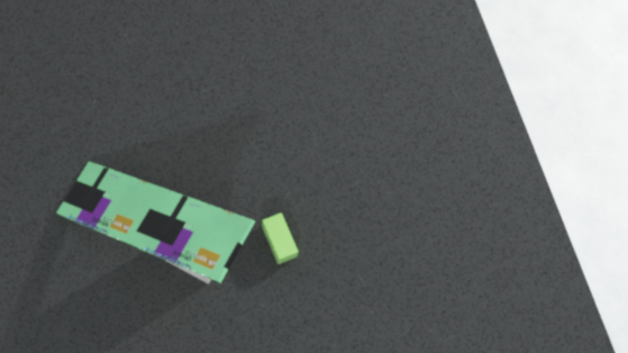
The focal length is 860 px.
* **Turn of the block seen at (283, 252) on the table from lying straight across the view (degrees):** 67
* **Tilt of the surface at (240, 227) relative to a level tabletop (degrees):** 29
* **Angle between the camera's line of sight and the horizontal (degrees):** 72
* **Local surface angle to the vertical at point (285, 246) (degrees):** 90
